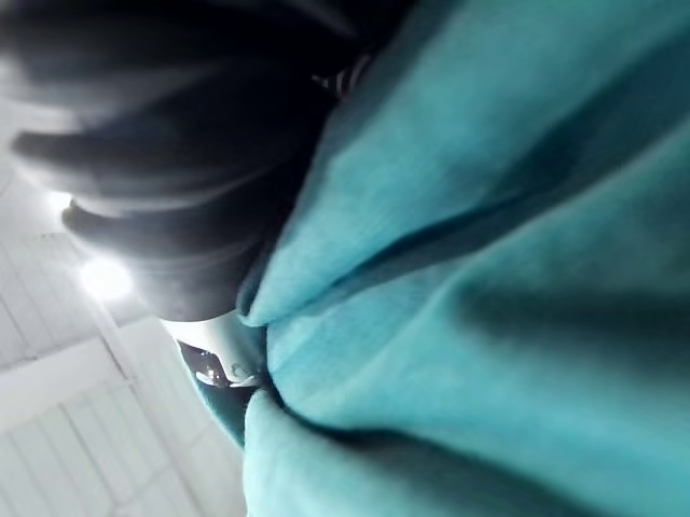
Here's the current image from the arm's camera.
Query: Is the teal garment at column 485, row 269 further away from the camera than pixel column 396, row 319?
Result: no
